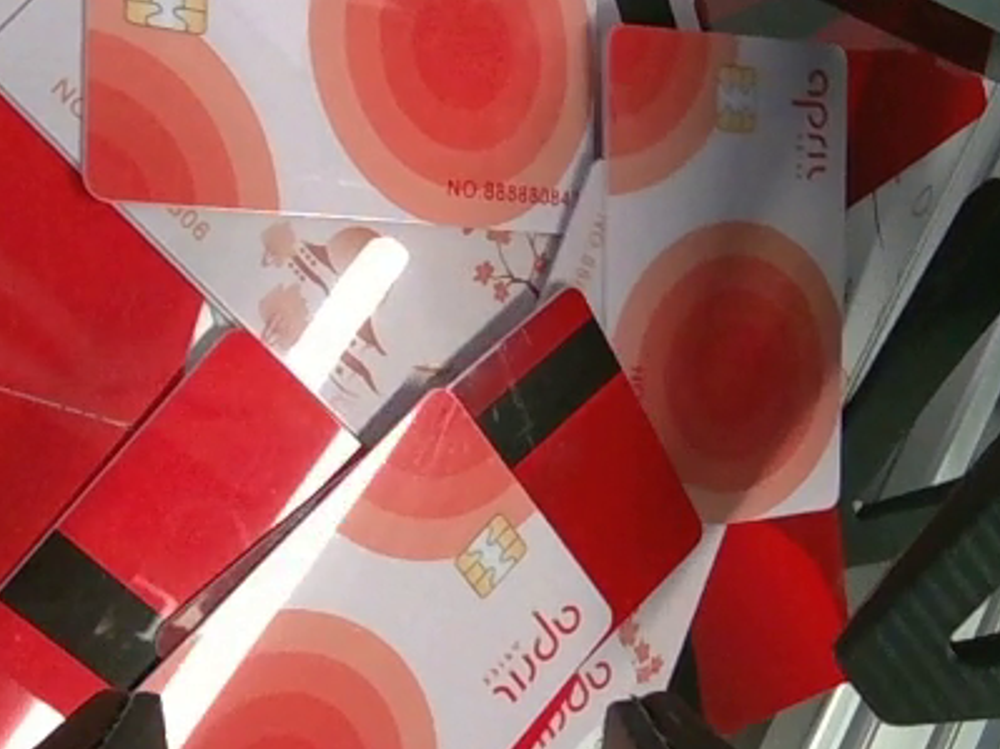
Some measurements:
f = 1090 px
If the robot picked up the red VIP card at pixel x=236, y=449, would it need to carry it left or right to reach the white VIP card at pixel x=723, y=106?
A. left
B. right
B
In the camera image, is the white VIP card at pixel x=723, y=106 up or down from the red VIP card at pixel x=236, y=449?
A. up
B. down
A
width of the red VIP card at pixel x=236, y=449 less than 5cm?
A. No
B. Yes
B
